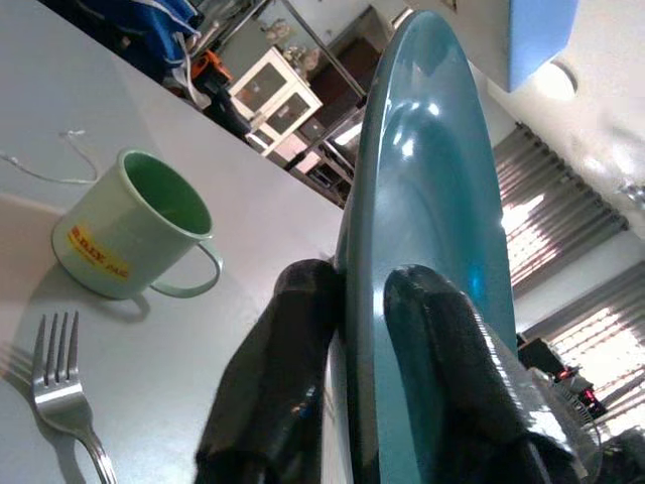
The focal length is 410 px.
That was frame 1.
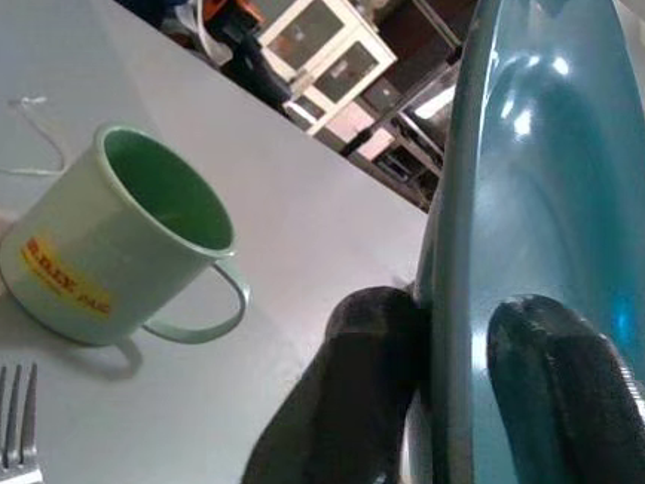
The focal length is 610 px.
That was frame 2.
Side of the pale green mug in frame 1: left.
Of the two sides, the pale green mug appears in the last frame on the left.
